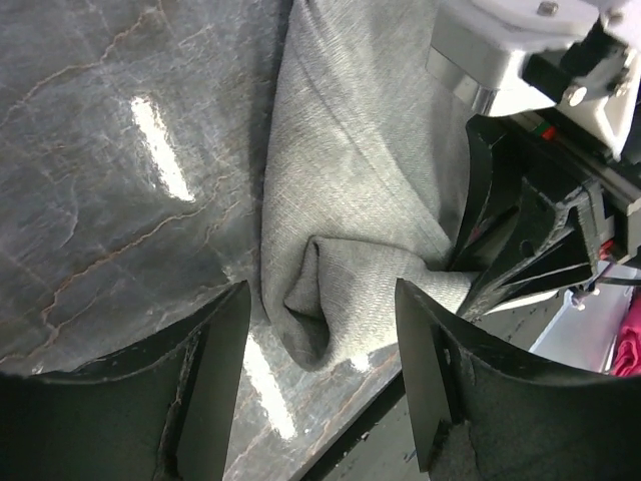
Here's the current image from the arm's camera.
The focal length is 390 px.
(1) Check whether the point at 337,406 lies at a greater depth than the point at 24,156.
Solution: yes
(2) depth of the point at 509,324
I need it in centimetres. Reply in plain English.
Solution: 36.1 cm or so.
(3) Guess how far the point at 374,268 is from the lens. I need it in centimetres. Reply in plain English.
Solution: The camera is 17.9 cm from the point at 374,268.
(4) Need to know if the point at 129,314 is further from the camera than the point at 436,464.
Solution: yes
